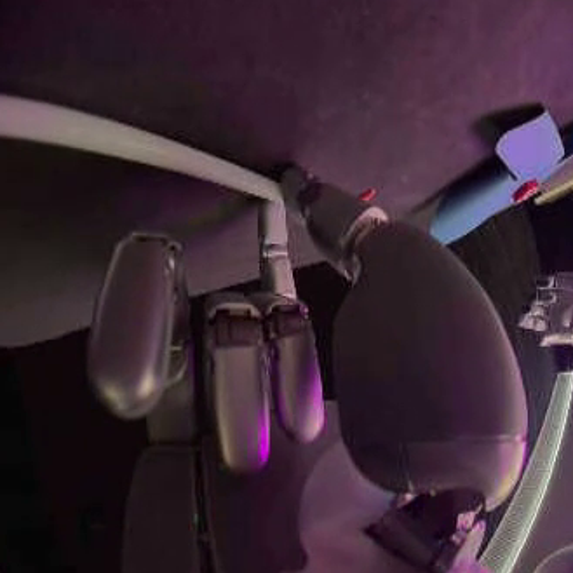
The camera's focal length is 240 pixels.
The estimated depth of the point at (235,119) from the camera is 7.7 centimeters.
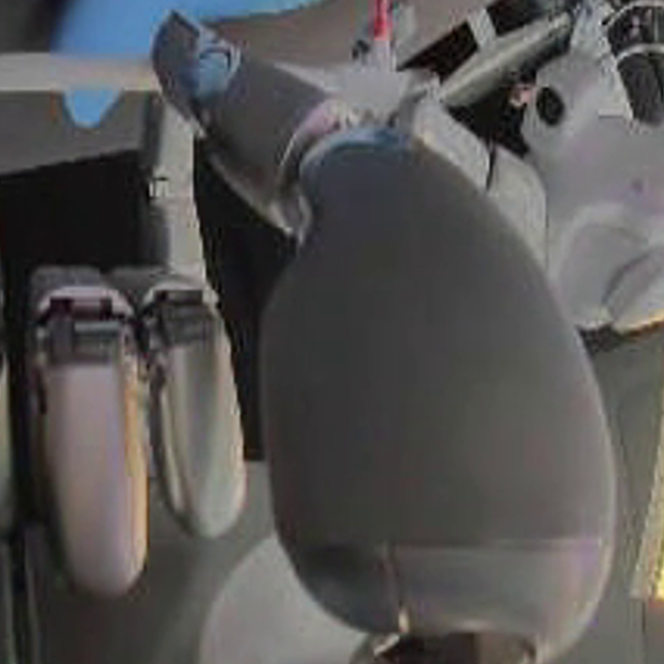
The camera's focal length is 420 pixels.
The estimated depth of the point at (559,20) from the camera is 119.7 centimeters.
